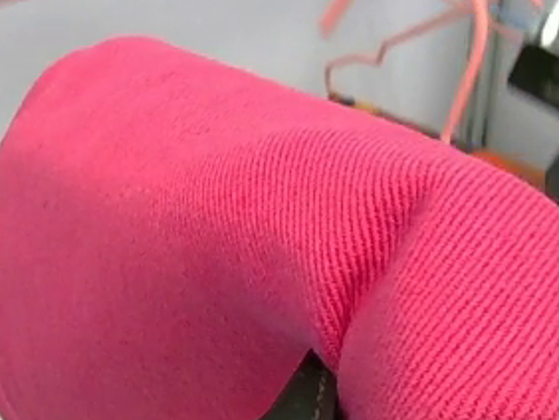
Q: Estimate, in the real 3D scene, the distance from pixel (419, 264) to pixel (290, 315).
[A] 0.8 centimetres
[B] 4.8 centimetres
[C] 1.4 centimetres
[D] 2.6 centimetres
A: [D]
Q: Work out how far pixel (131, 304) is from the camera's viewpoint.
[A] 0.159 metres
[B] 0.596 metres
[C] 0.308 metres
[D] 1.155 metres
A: [A]
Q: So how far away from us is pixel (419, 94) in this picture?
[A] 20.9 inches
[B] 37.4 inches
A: [B]
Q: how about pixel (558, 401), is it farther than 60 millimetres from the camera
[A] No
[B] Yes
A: [B]
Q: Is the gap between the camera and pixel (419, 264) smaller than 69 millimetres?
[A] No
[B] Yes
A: [A]
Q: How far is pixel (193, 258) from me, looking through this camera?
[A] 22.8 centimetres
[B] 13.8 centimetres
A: [B]
